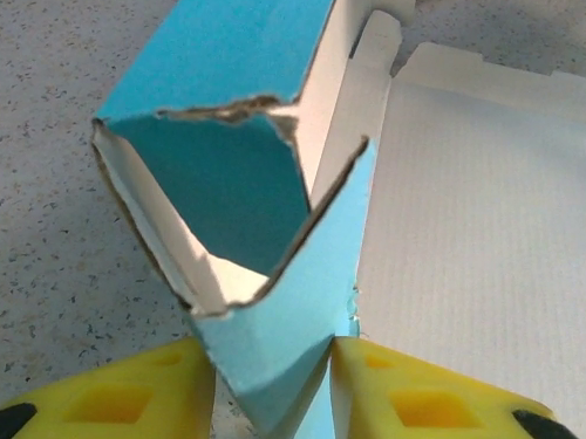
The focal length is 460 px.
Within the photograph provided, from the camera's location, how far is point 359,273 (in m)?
0.192

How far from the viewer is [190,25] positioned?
0.197 ft

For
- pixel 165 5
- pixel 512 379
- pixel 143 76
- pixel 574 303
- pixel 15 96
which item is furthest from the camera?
pixel 165 5

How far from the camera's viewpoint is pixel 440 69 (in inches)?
10.80

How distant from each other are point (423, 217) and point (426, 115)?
0.225ft

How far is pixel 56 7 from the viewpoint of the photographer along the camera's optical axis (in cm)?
27.0

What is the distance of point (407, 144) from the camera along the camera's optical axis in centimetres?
23.6

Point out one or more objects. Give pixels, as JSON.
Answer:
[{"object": "paper box", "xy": [243, 56]}]

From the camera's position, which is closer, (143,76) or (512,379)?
(143,76)

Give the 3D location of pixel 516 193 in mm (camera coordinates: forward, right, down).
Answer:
(225, 107, -13)

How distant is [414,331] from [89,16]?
25.6 cm

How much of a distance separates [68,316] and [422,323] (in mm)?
135

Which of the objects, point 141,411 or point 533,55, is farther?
point 533,55

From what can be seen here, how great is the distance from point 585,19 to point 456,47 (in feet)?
0.368

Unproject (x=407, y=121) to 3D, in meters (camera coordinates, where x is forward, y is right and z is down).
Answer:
(0.246, 0.061, -0.053)

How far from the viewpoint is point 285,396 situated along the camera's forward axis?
84 millimetres

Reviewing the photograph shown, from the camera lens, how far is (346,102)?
249 millimetres

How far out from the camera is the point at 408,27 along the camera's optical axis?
0.969 feet
